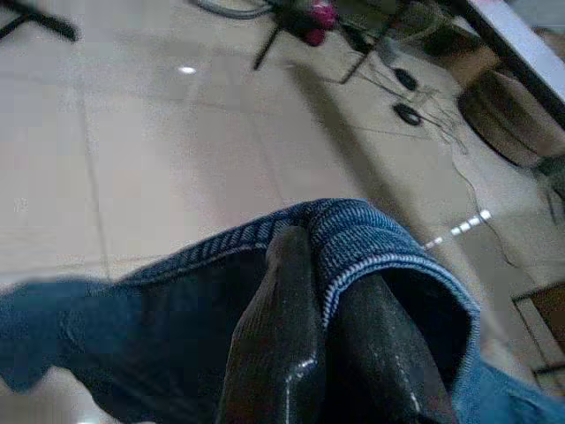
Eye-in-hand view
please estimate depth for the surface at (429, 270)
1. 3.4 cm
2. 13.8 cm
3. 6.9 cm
3
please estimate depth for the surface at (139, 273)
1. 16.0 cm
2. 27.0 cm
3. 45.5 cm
1
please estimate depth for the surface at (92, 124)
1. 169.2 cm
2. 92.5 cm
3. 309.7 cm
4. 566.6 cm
2
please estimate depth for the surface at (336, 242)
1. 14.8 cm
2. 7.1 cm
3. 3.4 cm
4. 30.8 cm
2
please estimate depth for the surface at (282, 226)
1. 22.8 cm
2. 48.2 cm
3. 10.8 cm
3
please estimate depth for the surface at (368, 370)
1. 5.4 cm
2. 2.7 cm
1
